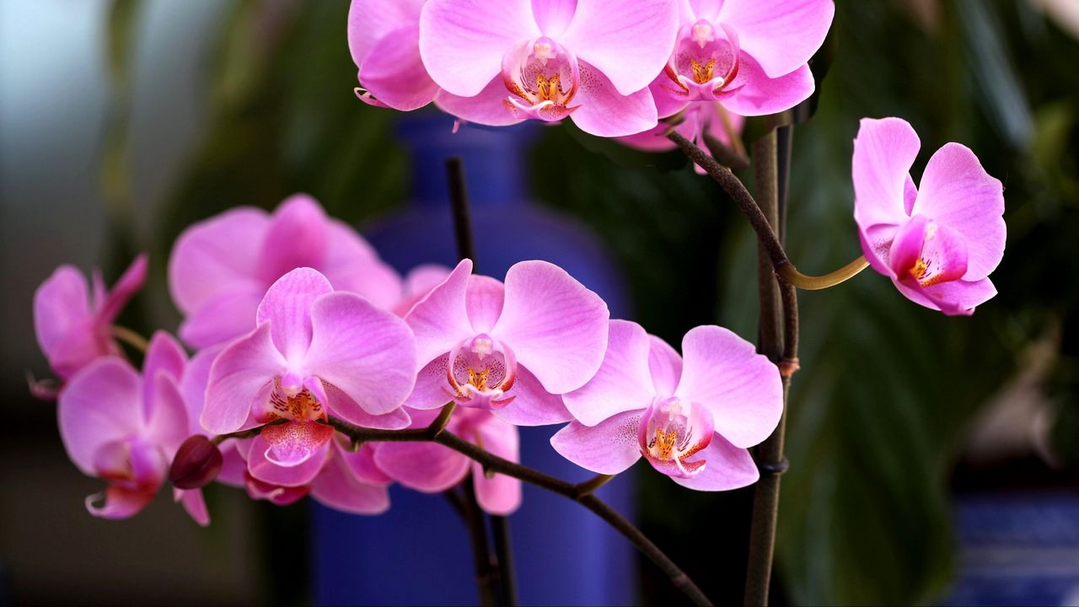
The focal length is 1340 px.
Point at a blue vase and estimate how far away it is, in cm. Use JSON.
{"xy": [428, 521], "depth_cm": 86.9}
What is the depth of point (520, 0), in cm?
42.9
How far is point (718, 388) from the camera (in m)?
0.428
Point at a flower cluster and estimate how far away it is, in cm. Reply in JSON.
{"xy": [381, 373], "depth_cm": 41.8}
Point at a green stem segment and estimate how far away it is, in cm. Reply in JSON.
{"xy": [824, 279], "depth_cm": 41.2}
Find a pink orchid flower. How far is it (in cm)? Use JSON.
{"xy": [259, 260], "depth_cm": 59.7}
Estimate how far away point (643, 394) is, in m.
0.433
